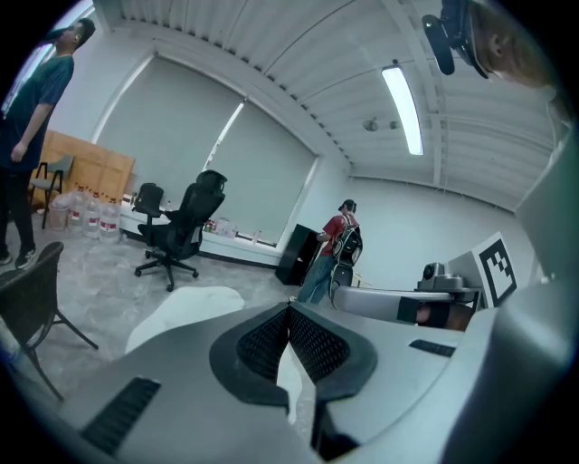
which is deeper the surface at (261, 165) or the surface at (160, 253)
The more distant is the surface at (261, 165).
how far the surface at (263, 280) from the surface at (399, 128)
About 3.07 metres, straight-line.
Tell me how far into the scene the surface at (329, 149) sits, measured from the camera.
Estimated at 2.51 metres.
